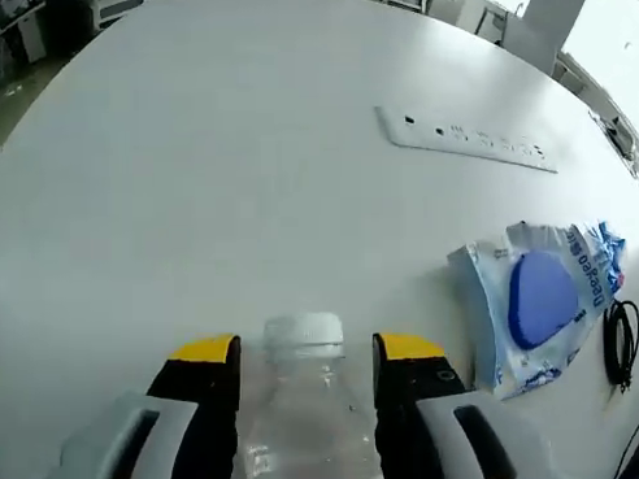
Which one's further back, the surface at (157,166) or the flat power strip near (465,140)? the flat power strip near (465,140)
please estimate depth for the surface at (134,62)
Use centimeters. 22.9 centimeters
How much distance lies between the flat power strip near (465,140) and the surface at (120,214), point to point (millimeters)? 312 millimeters
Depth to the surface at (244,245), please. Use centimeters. 15.3 centimeters
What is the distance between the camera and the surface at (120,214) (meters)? 0.145 meters
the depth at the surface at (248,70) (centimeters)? 23.9 centimeters
